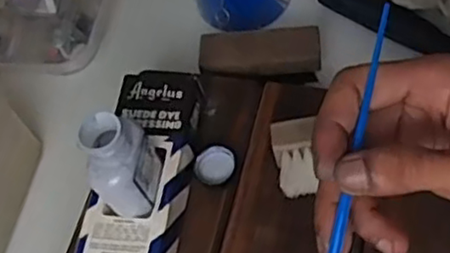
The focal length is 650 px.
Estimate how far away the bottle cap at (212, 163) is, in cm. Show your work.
Edge pixels: (193, 166), (236, 166)
Physical size ≈ 3.0 cm
Size in the image = 236 - 193 = 43 px
Depth = focal length · physical size / size in the image = 650 · 3.0 / 43 = 45.3 cm
